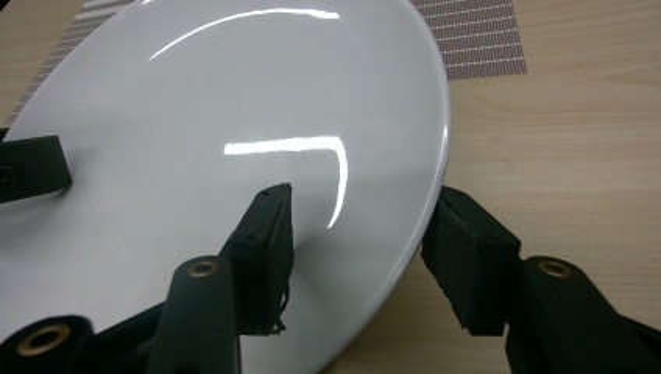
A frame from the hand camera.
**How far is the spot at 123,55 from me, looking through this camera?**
177 millimeters, roughly.

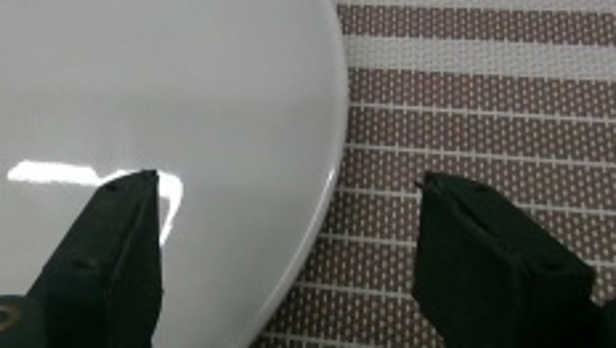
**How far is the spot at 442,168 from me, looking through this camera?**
152 millimeters, roughly.

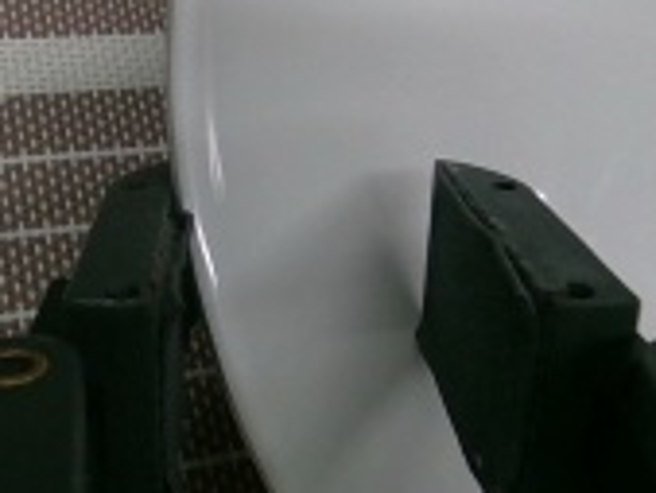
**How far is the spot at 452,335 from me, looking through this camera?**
94 millimeters, roughly.

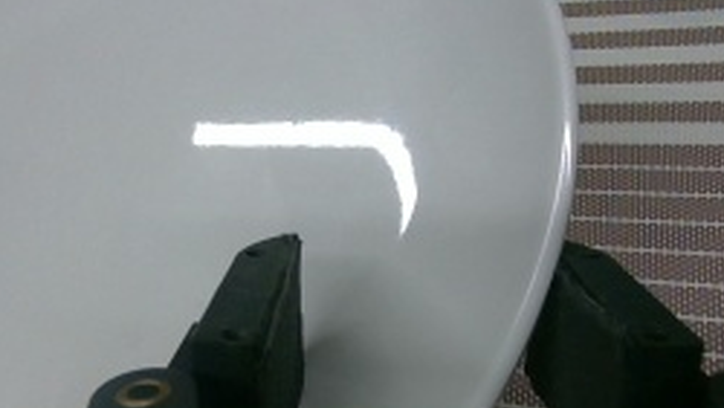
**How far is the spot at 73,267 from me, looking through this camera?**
150 millimeters, roughly.

